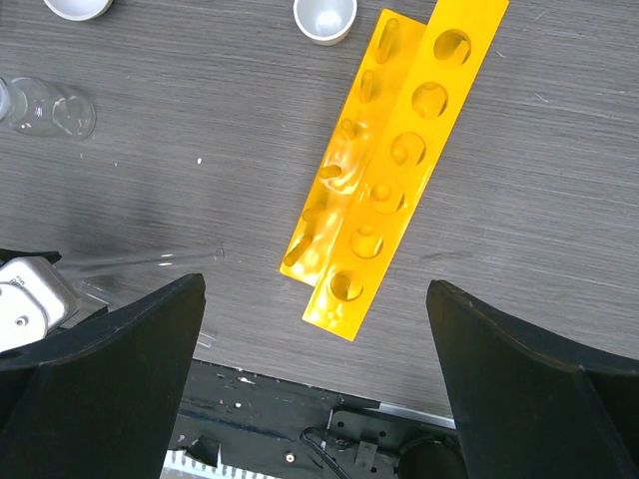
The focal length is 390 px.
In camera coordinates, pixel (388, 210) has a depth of 9.7 inches.
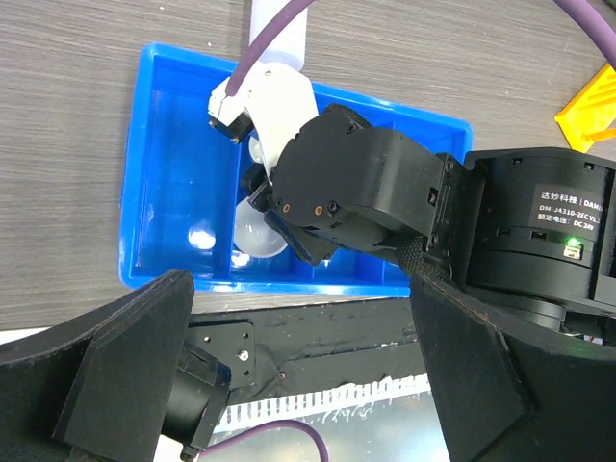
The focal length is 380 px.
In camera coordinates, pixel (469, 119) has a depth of 20.8 inches.
